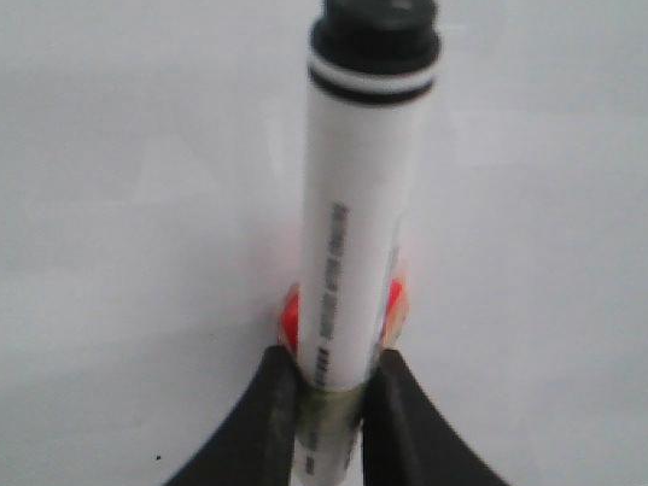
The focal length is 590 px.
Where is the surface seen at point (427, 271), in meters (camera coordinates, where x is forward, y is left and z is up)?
(0.128, -0.022, -0.006)

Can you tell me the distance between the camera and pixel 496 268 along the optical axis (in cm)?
12.9

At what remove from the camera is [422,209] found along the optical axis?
116 millimetres

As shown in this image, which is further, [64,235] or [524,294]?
[524,294]

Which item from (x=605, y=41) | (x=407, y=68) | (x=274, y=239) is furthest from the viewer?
(x=274, y=239)

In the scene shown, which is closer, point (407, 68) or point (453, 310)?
point (407, 68)

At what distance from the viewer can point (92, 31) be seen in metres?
0.088

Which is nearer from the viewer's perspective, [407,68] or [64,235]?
[407,68]

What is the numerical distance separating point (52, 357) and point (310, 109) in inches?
3.85

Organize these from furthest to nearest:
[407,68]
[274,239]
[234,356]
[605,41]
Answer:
[234,356]
[274,239]
[605,41]
[407,68]

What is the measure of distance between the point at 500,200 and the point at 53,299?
9.1 centimetres

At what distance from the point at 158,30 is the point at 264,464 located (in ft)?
0.208

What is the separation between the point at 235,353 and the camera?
0.139m

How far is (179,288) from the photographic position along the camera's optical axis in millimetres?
123

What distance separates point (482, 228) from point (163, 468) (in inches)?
4.38

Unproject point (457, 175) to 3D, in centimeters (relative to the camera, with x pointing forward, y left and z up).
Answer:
(11.1, -2.5, 1.3)

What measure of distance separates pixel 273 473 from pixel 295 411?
2.0cm

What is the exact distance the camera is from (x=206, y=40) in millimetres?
91

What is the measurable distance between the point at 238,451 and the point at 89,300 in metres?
0.059

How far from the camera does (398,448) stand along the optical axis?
0.081 meters

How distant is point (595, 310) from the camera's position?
0.144 m

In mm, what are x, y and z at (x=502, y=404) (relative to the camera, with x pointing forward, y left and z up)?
(167, -50, -45)

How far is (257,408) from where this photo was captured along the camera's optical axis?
9.0cm
